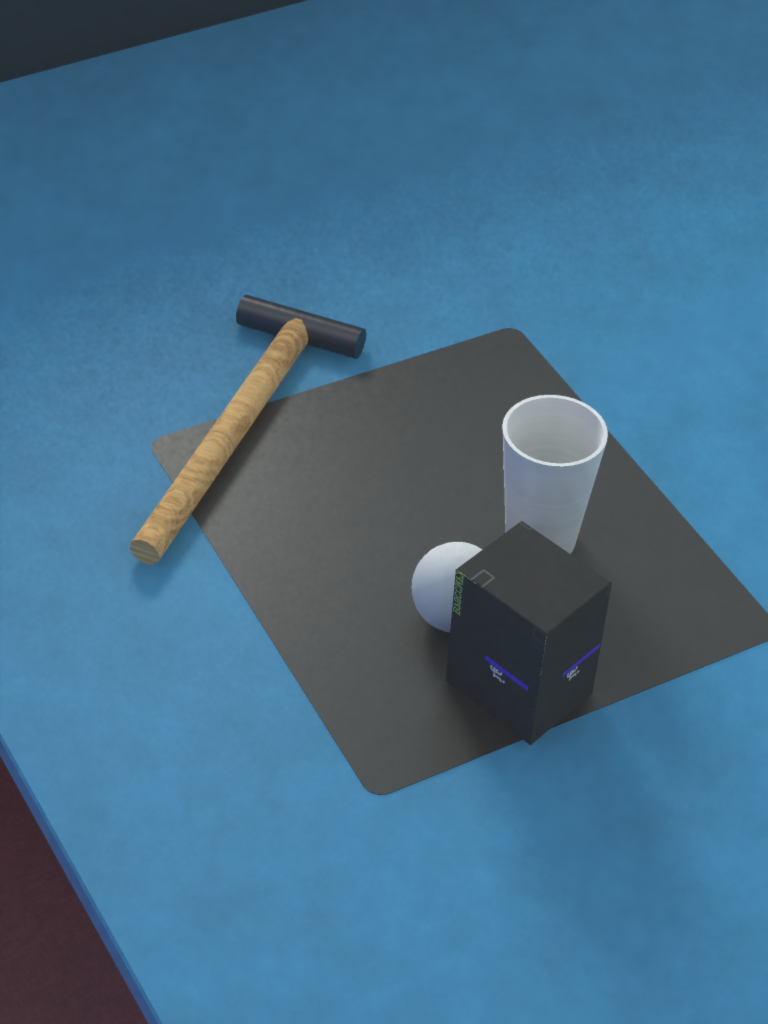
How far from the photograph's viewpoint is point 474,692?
136.5 cm

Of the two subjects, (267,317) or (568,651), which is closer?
(568,651)

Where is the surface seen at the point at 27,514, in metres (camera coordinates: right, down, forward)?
(-0.276, 0.002, 1.491)

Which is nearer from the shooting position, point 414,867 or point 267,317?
point 414,867

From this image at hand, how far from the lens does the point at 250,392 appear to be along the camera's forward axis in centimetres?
156.2

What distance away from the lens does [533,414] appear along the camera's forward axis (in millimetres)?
1442

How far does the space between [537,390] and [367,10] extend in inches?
24.39

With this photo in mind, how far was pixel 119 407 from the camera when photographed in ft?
5.189

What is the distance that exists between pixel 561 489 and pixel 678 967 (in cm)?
35.9

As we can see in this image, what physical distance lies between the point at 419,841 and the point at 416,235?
67.0 centimetres

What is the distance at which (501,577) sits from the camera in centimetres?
129.8

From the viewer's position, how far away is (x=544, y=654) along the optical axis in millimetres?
1279

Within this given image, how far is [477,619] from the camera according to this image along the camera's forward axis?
1.314 metres

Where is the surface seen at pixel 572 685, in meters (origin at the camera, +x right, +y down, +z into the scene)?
(0.132, 0.121, 1.345)

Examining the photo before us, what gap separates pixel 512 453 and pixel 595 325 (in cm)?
31.9

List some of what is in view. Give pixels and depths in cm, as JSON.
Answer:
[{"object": "hammer", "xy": [243, 410], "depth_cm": 154.9}]

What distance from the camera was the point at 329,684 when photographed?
54.34 inches

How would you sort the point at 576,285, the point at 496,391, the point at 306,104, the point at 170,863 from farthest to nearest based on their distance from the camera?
the point at 306,104 → the point at 576,285 → the point at 496,391 → the point at 170,863
